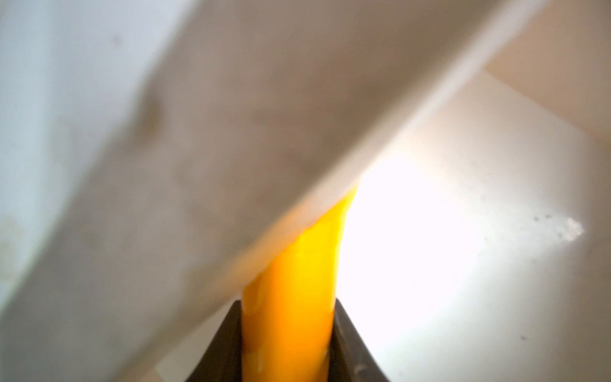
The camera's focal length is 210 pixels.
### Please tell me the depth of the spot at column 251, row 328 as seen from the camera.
Close to 0.070 m.

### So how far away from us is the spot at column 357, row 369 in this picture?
0.057 m, roughly.

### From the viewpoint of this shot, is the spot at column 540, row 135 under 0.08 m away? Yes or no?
No.

